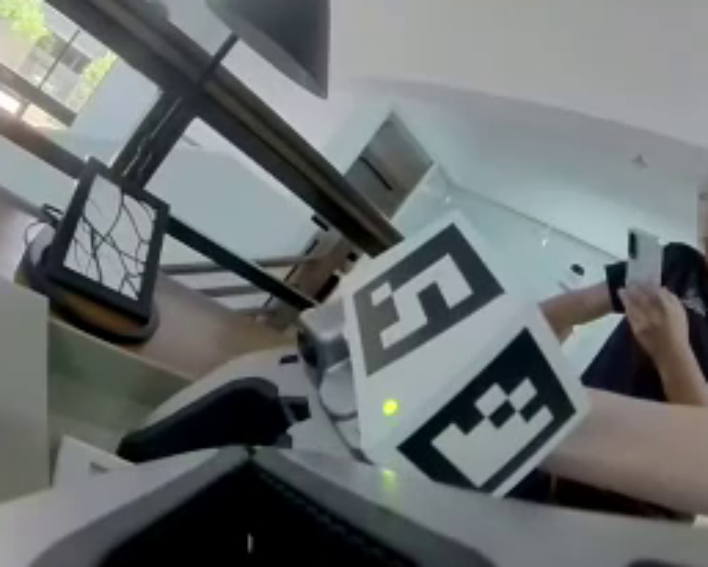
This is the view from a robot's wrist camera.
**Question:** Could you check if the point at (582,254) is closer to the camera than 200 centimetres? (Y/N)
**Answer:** N.

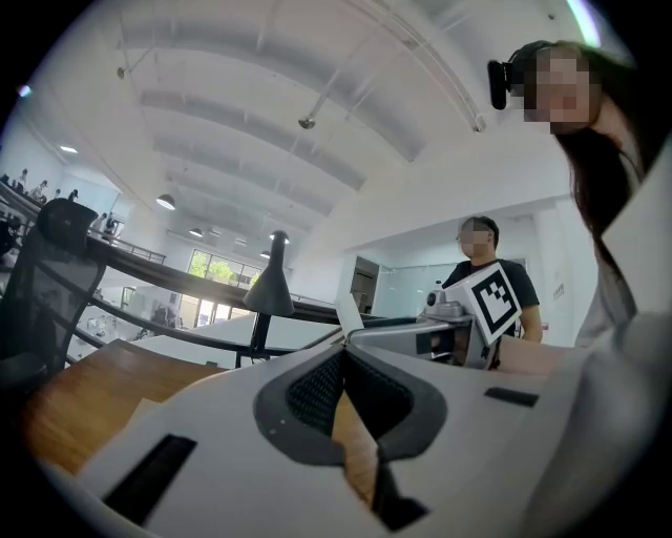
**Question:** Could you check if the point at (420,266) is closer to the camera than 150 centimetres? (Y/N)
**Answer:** N.

